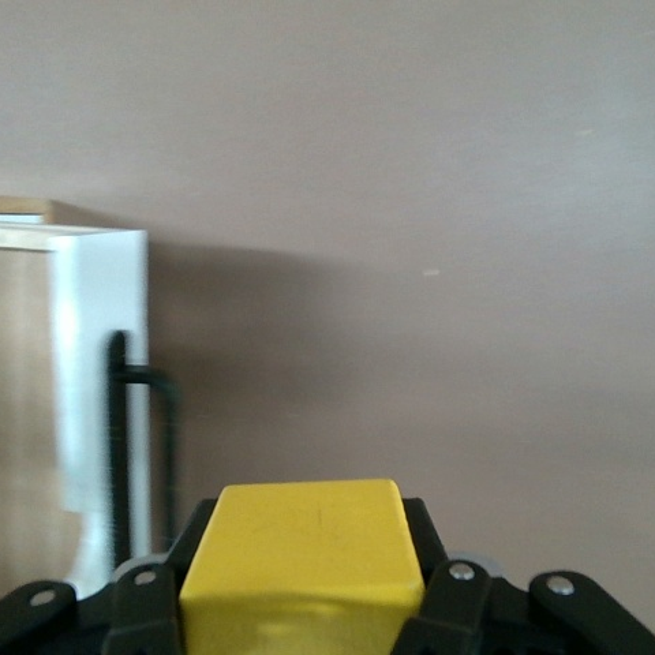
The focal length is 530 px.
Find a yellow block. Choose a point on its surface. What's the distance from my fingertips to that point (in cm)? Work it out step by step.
Where the fingertips would meet: pixel (312, 521), depth ≈ 16.4 cm
Yellow block: pixel (306, 566), depth ≈ 11.0 cm
Forward = object depth - fingertip depth = 11.0 - 16.4 = -5.4 cm
Right of the fingertips ≈ 0.2 cm
Down from the fingertips ≈ -1.0 cm
Straight-line distance = √(forward² + right² + down²) = √((-5.4)² + 0.2² + (-1.0)²) = 5.5 cm
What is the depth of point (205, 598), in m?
0.104
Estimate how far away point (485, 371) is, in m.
0.430
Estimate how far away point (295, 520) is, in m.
0.127
